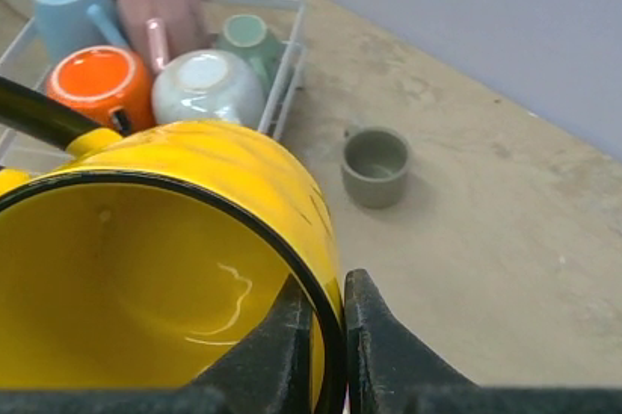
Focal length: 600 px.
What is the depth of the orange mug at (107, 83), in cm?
53.1
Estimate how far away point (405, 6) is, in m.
0.698
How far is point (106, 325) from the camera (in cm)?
16.7
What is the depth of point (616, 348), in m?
0.490
